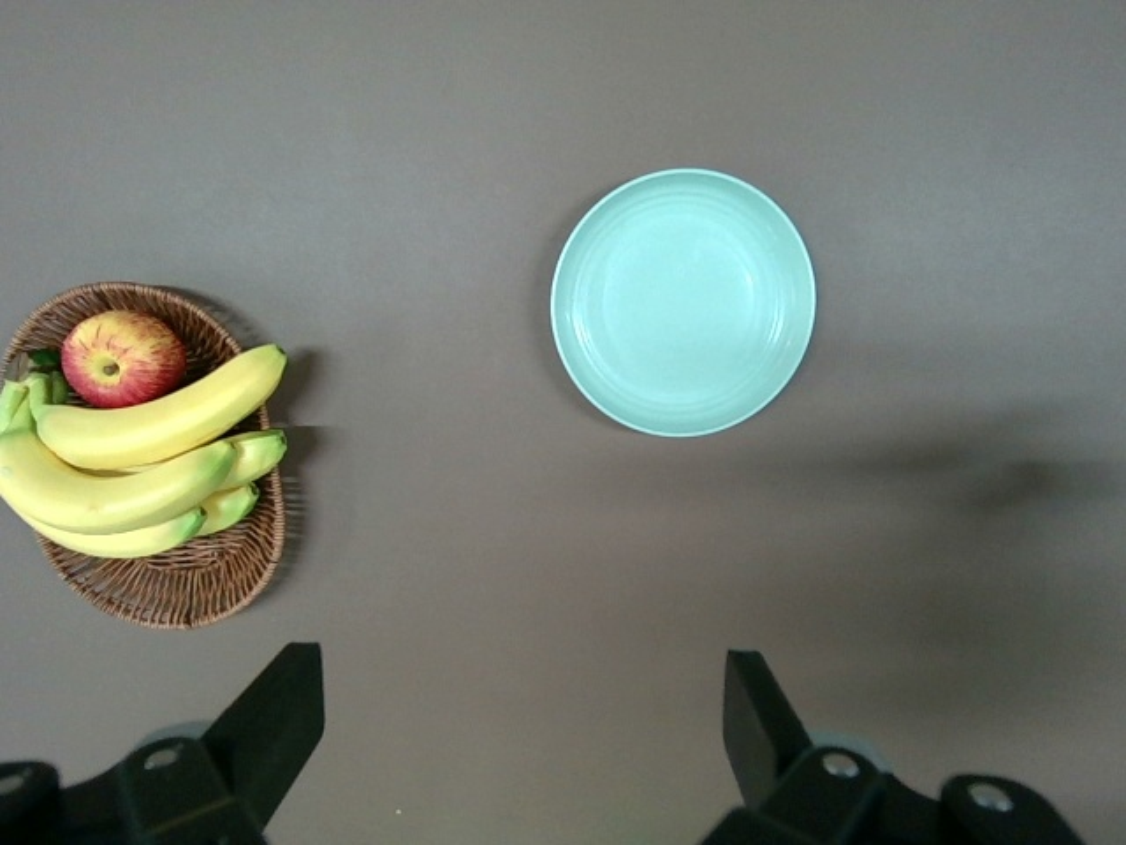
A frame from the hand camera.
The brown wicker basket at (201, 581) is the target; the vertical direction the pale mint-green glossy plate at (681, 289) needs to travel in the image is down.
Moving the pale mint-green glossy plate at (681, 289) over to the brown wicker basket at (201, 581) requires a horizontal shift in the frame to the left.
